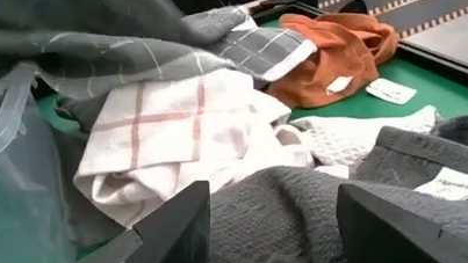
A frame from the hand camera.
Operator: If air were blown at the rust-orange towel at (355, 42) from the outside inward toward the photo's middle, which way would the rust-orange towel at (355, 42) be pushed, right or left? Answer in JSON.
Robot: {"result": "left"}
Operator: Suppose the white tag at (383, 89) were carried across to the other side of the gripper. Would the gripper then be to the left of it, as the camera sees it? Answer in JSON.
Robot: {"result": "no"}
